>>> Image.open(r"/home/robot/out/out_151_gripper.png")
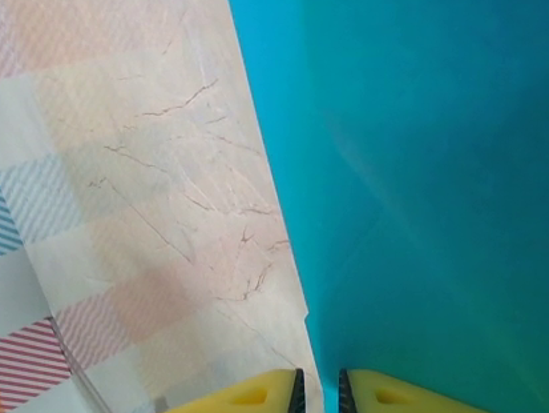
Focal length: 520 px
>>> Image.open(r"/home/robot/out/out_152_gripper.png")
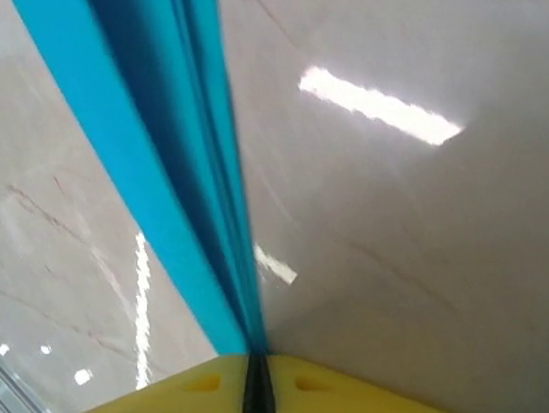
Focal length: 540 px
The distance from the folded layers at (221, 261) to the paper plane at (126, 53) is 1.4 inches.
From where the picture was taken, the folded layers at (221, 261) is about 3.4 inches away.
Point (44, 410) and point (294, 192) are 6.4 inches apart.
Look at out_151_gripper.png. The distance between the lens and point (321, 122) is 2.9 inches.
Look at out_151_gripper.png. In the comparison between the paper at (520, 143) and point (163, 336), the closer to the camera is the paper at (520, 143).
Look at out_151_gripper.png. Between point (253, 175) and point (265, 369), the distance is 2.3 inches.
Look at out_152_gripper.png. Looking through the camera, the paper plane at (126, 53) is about 3.1 inches away.
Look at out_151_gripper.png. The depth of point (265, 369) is 5.2 inches.
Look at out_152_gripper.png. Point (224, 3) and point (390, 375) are 2.2 inches apart.
